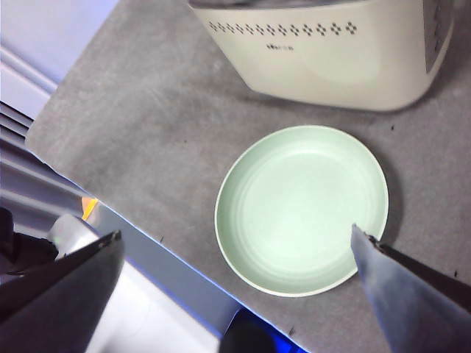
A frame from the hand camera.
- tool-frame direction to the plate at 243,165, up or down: down
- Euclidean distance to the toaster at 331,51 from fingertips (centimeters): 24.4
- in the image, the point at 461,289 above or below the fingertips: below
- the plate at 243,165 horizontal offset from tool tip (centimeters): right: 0.3
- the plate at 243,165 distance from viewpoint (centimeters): 43.1
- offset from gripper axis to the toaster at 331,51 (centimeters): right: 8.5, then up: 6.8
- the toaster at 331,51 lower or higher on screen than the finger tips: higher
